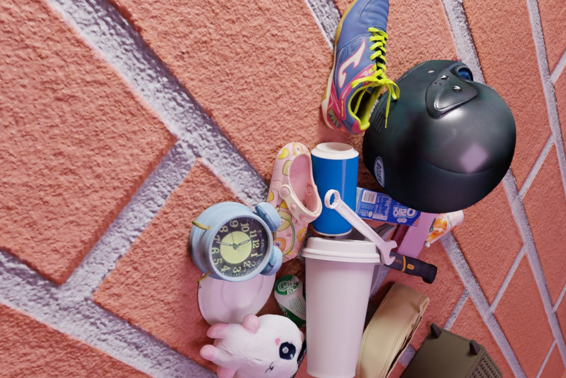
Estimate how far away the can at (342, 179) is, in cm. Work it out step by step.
Edge pixels: (334, 142), (334, 236)
Real span across the line of sight ≈ 16.1 cm
Apparent span = 236 − 142 = 94 px
Focal length ≈ 570 px
Distance = focal length × real span / apparent span = 570 × 16.1 / 94 = 97.6 cm
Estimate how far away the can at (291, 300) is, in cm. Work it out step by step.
Edge pixels: (291, 274), (299, 327)
Real span across the line of sight ≈ 9.3 cm
Apparent span = √((299 − 291)² + (327 − 274)²) = 54 px
Distance = focal length × real span / apparent span = 570 × 9.3 / 54 = 98.2 cm
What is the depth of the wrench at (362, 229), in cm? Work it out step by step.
Edge pixels: (327, 191), (394, 259)
Real span across the line of sight ≈ 16.7 cm
Apparent span = √((394 − 327)² + (259 − 191)²) = 95 px
Distance = focal length × real span / apparent span = 570 × 16.7 / 95 = 100.2 cm
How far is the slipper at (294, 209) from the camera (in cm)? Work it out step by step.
Edge pixels: (282, 147), (299, 253)
Real span across the line of sight ≈ 17.2 cm
Apparent span = √((299 − 282)² + (253 − 147)²) = 107 px
Distance = focal length × real span / apparent span = 570 × 17.2 / 107 = 91.6 cm
